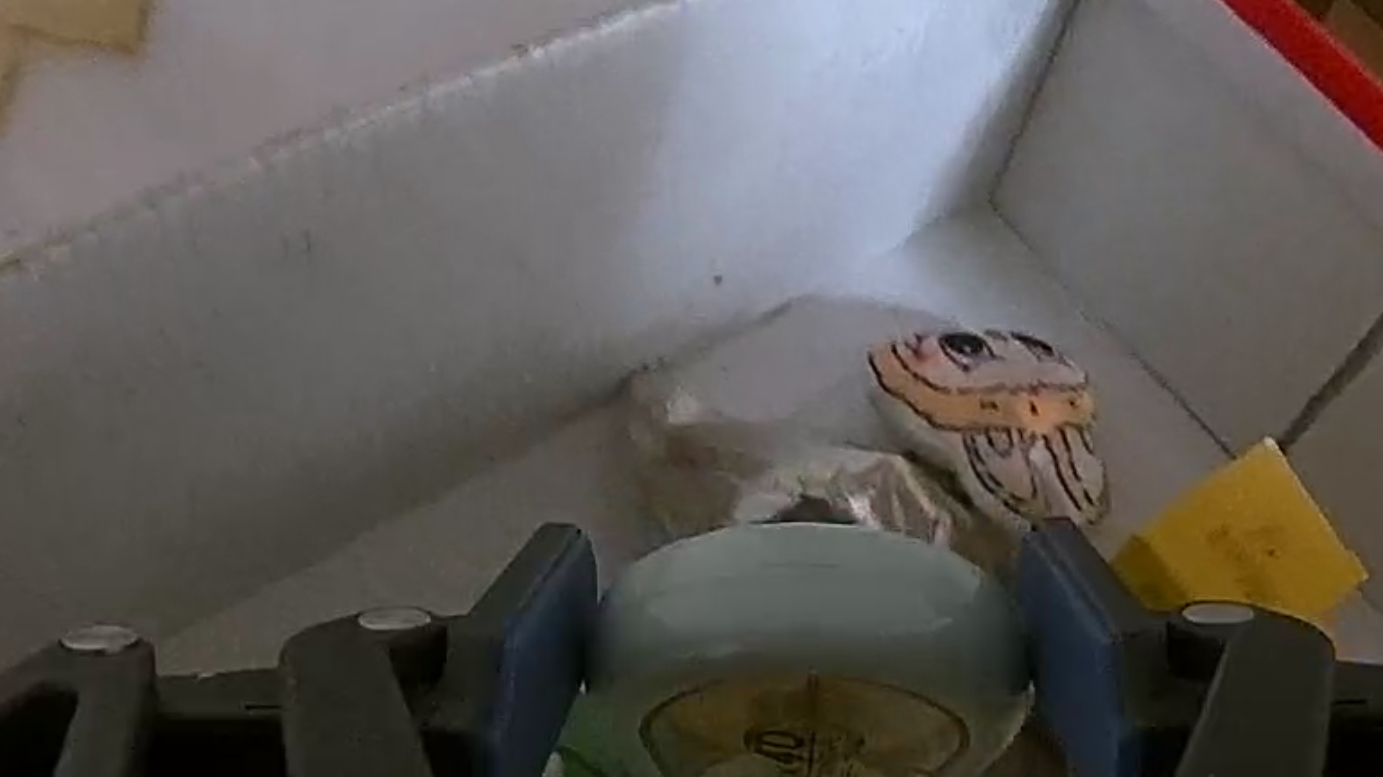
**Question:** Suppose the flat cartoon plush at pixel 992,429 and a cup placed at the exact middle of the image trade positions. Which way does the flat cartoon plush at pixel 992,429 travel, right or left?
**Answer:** Left.

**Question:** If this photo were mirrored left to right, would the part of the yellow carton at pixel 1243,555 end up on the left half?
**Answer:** Yes.

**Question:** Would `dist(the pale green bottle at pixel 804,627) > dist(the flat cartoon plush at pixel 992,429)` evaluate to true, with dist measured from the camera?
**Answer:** No.

